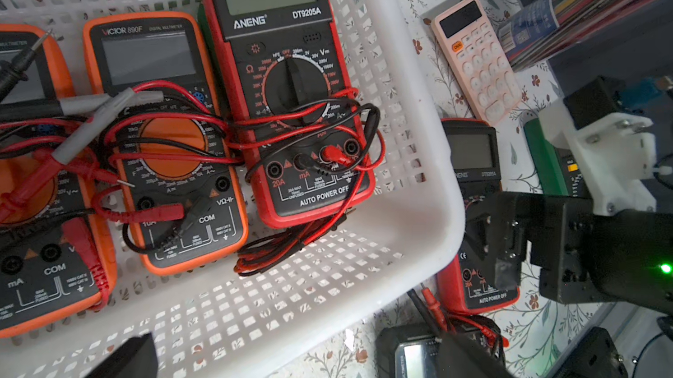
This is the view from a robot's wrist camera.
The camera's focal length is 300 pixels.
Operator: From the camera's view, can you rule out the red meter @ (283, 72) being to the right of the orange meter @ (1, 171)?
Robot: no
Operator: Which side of the image, right or left, is nearer to the orange meter @ (1, 171)?
Robot: left
